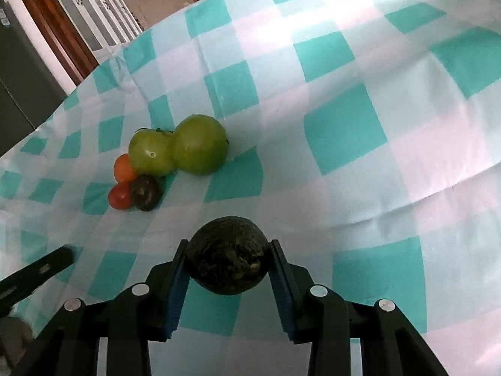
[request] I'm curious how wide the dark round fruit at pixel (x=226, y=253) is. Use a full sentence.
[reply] The dark round fruit at pixel (x=226, y=253) is approximately 0.038 metres in width.
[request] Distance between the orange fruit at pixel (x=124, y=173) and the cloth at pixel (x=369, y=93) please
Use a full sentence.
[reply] A straight line from the orange fruit at pixel (x=124, y=173) to the cloth at pixel (x=369, y=93) would be 0.271 metres long.
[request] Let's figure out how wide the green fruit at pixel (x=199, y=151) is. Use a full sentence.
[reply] The span of the green fruit at pixel (x=199, y=151) from edge to edge is 0.054 metres.
